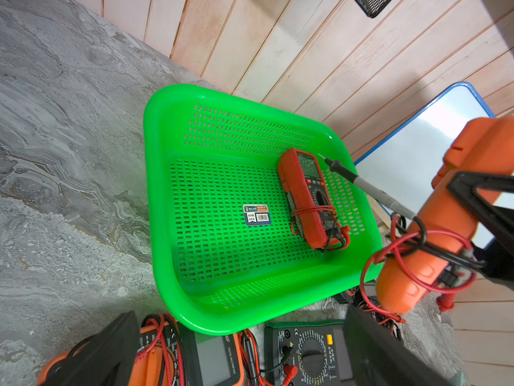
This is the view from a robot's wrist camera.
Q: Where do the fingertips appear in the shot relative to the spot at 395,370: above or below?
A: In the shot, the fingertips are above the spot at 395,370.
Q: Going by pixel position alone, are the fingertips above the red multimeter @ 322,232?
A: No.
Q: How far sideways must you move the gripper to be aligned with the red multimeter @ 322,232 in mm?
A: To line the gripper up with the red multimeter @ 322,232, it needs to move 128 millimeters to the right.
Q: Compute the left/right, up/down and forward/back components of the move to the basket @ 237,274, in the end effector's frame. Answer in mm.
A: In the end effector's own frame, reaching the basket @ 237,274 takes a move of 6 millimeters to the left, 153 millimeters down and 172 millimeters forward.
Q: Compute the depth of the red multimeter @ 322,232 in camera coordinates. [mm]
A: The camera's distance to the red multimeter @ 322,232 comes out to 349 millimeters.
